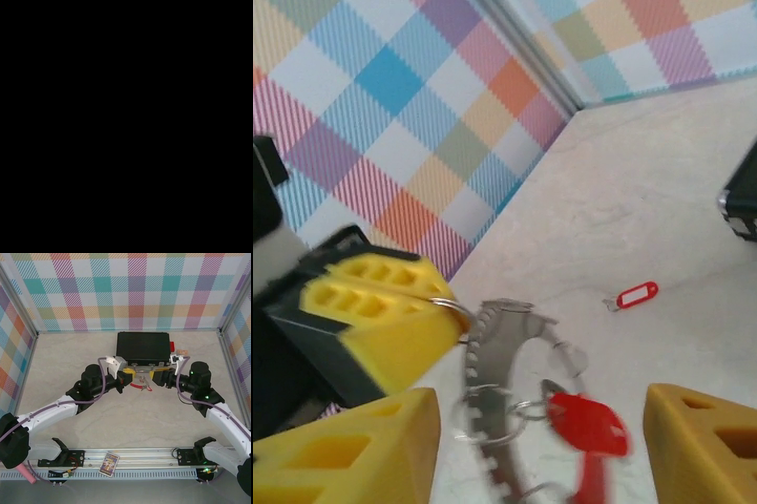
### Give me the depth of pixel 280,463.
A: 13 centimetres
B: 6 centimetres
B

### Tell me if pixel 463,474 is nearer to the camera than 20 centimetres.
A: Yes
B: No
B

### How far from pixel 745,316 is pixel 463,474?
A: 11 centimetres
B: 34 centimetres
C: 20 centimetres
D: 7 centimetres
B

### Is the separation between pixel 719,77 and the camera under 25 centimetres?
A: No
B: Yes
A

